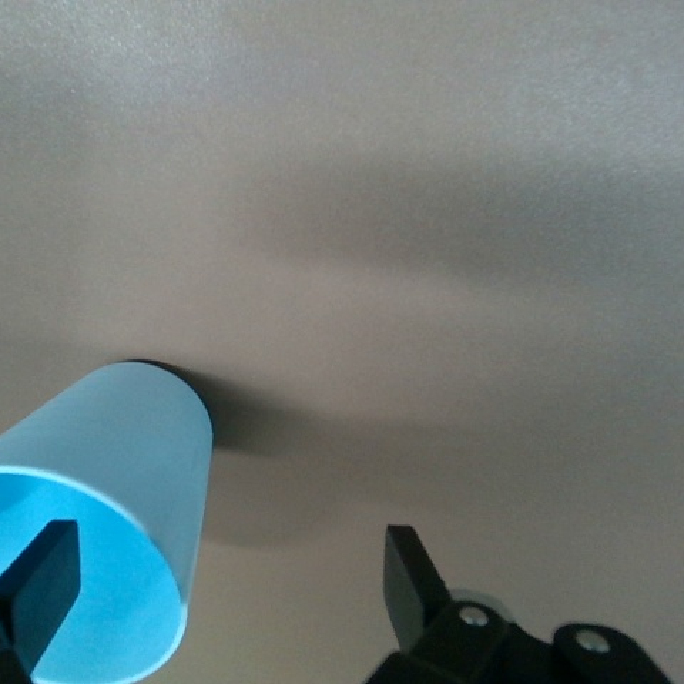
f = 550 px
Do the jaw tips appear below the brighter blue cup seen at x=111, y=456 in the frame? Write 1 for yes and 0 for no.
1
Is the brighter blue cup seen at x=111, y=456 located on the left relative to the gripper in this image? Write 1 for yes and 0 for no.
1
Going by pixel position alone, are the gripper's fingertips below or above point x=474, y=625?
above
